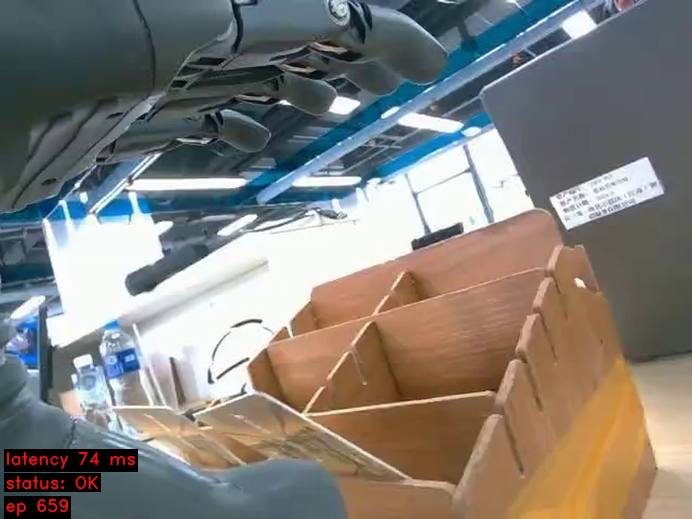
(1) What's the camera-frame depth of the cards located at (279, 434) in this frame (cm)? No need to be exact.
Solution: 15
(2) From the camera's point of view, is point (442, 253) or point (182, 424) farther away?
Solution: point (442, 253)
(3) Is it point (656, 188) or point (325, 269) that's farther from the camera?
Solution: point (325, 269)
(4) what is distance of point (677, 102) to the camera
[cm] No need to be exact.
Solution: 29
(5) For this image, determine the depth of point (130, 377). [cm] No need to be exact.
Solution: 89
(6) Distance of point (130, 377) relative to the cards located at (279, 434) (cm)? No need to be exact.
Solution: 86
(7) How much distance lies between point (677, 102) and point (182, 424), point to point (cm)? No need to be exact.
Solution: 33
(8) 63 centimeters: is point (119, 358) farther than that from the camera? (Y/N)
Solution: Y
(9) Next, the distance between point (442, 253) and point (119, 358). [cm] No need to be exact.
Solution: 81
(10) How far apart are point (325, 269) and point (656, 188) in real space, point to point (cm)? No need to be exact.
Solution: 43
